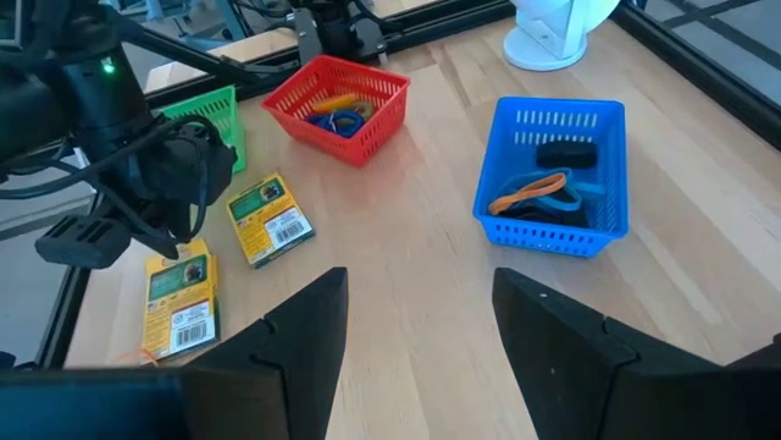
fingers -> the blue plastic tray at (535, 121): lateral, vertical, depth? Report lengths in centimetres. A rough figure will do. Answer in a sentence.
You'd move 14 centimeters right, 1 centimeter up and 31 centimeters forward.
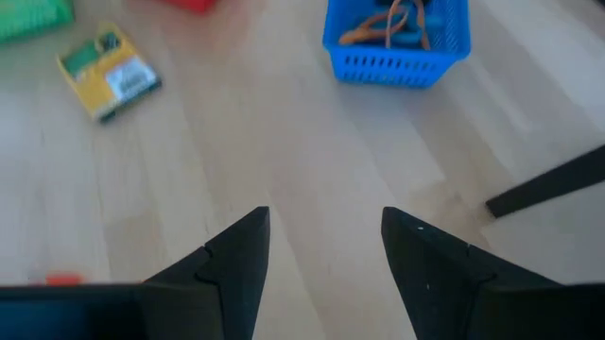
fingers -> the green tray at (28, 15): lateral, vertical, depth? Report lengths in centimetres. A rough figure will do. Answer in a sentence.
You'd move 30 centimeters left, 9 centimeters up and 27 centimeters forward.
